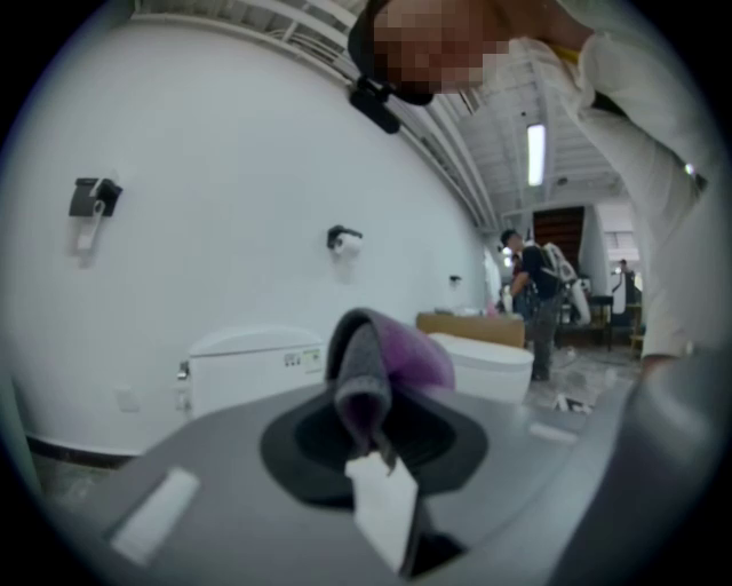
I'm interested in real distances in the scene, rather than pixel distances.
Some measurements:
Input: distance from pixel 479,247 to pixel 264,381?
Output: 474.6 cm
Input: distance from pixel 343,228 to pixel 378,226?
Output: 39.3 cm
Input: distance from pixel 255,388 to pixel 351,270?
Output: 74.3 cm
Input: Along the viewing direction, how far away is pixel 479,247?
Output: 373.8 cm
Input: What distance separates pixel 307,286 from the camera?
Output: 77.9 cm
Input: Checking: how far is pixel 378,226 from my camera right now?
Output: 113.0 cm
